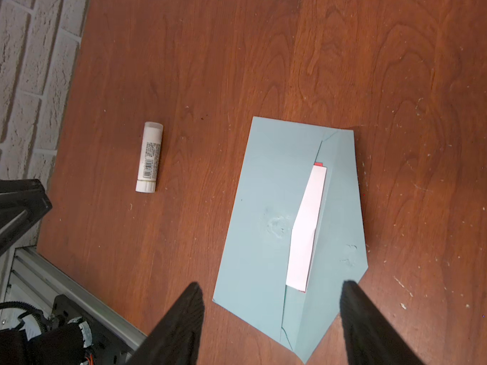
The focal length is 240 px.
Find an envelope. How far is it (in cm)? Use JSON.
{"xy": [265, 216], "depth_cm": 27.9}
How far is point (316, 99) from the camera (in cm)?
27.0
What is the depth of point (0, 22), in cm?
47.5
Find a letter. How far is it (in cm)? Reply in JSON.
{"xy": [305, 227], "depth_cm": 25.6}
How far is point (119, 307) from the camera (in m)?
0.37
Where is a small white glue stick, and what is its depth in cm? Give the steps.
Location: (149, 157)
Opposite edges: (145, 192), (154, 122)
Span in the image = √((154 - 145)² + (192 - 122)²) = 71 px
Real span ≈ 9.8 cm
Distance = focal length × real span / span in the image = 240 × 9.8 / 71 = 33.1 cm
